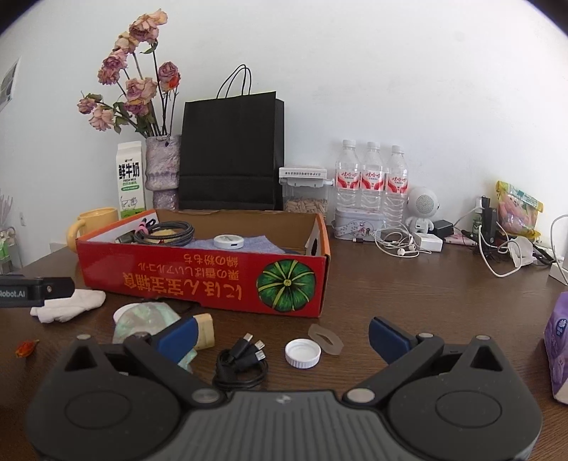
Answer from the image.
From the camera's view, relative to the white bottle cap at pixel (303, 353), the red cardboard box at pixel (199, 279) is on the left.
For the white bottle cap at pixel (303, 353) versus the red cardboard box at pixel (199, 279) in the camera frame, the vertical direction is down.
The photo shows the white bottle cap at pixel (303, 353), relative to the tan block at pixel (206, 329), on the right.
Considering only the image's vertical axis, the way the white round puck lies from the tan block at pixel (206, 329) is up.
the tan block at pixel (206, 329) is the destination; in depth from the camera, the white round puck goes closer
